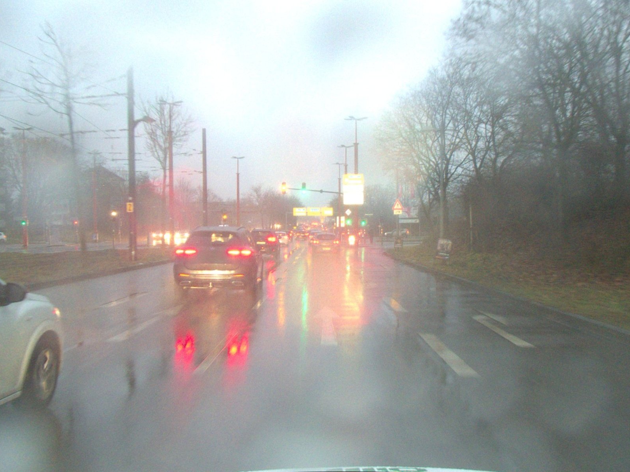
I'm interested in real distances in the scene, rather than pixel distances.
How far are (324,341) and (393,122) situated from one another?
73.5 ft

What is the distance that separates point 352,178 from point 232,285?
52.2 m

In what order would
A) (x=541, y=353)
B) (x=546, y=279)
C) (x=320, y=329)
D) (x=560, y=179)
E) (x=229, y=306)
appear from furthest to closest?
(x=320, y=329), (x=560, y=179), (x=546, y=279), (x=229, y=306), (x=541, y=353)

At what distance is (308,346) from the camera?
64.7m

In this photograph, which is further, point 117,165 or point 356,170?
point 356,170

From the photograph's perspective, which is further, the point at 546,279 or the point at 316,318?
the point at 316,318

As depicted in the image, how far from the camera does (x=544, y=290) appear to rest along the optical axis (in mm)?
15703

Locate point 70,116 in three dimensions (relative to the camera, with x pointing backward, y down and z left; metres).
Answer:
(-22.19, -3.91, 8.39)

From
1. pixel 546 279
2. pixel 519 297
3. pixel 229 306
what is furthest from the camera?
pixel 546 279

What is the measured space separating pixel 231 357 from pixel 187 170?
17.0 metres

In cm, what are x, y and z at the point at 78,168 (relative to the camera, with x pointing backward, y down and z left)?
(-2255, -225, 823)

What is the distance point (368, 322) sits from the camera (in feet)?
212

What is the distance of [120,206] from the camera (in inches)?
1126

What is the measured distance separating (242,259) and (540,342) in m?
6.64

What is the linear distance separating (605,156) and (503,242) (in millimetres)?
8570

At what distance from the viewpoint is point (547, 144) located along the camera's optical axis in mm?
23691

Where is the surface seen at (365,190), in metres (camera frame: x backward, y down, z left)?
(-65.05, -4.42, -5.19)

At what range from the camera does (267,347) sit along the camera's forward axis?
13517 mm

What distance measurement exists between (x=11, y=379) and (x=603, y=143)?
26.1m

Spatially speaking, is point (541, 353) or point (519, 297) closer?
point (541, 353)

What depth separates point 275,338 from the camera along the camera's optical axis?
13621mm

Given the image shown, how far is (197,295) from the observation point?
44.6 feet

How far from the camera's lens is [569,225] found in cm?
2375
